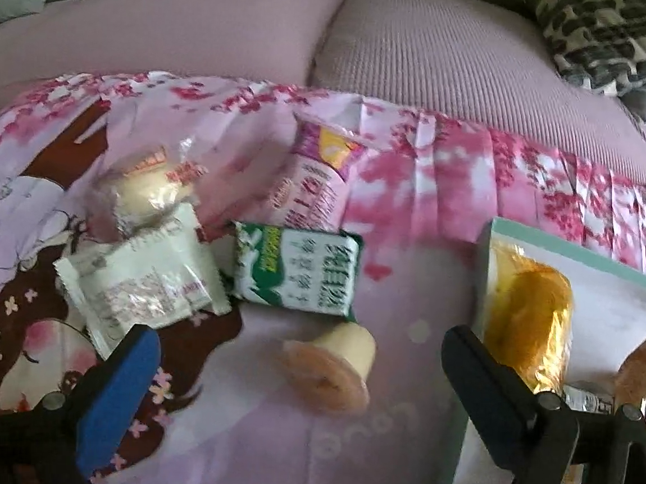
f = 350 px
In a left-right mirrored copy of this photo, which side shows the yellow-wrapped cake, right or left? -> Left
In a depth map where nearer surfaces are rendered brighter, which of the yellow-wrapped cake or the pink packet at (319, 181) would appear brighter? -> The yellow-wrapped cake
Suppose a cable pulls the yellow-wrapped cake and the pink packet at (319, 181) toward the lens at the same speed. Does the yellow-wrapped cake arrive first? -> Yes
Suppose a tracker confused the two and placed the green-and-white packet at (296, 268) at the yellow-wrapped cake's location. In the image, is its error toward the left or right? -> Right
